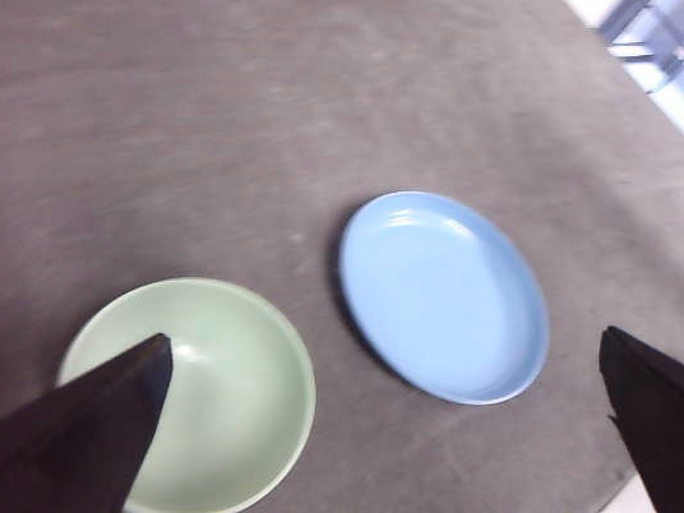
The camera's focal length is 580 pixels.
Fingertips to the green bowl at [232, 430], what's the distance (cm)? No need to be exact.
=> 29 cm
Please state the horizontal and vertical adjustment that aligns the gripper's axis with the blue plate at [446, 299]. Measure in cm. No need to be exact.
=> 5 cm right, 18 cm down
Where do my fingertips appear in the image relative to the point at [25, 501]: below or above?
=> above
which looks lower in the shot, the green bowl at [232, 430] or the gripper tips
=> the green bowl at [232, 430]
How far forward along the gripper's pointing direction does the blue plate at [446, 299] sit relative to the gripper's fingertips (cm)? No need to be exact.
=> 34 cm
